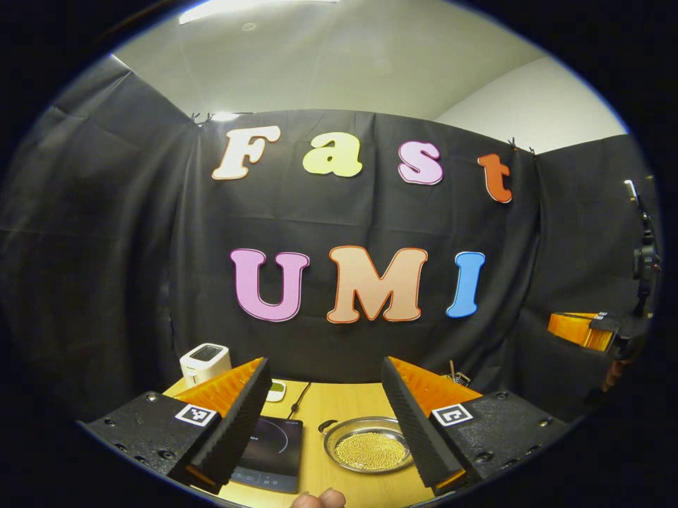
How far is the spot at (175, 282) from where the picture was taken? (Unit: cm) ~75.3 centimetres
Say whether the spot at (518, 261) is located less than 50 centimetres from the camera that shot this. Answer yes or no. no
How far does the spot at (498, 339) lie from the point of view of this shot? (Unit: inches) ~28.3 inches
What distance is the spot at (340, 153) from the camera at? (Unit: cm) ~78.4 centimetres
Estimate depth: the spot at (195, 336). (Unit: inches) ~29.6 inches
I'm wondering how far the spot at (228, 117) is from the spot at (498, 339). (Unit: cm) ~167.4 centimetres
